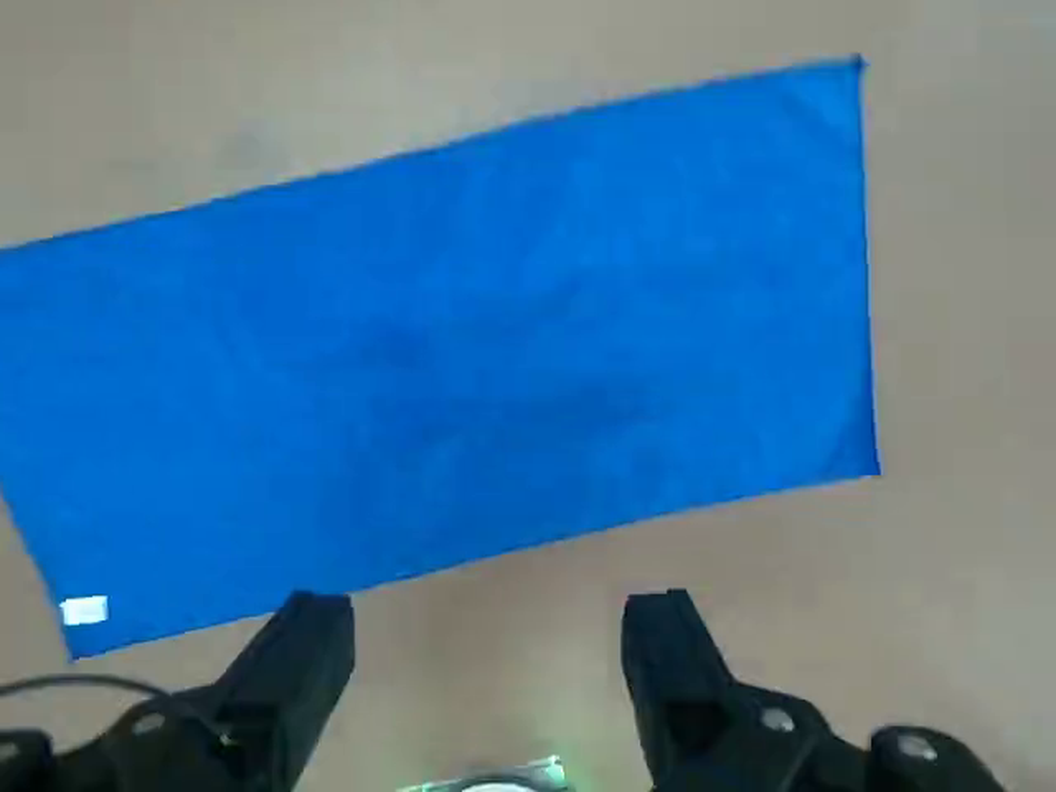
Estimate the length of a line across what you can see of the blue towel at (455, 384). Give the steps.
True size ≈ 34.1 cm
Edge pixels: (403, 156), (495, 553)
Size in the image = sqrt((495 - 403)^2 + (553 - 156)^2) = 408 px
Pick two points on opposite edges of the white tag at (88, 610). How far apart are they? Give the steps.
True size ≈ 4.1 cm
Edge pixels: (62, 613), (108, 608)
Size in the image = sqrt((108 - 62)^2 + (613 - 608)^2) = 46 px
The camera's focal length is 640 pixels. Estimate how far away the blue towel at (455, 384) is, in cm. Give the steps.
Depth = focal length * true size / size in the image = 640 * 34.1 / 408 = 53.5 cm
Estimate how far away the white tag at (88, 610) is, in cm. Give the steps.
Depth = focal length * true size / size in the image = 640 * 4.1 / 46 = 57.0 cm
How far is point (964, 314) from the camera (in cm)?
54.4
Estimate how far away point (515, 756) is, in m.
0.649
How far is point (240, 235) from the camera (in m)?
0.482
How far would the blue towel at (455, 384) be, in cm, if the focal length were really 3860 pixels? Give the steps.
Depth = focal length * true size / size in the image = 3860 * 34.1 / 408 = 322.6 cm
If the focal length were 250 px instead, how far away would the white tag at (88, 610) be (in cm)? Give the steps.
Depth = focal length * true size / size in the image = 250 * 4.1 / 46 = 22.3 cm
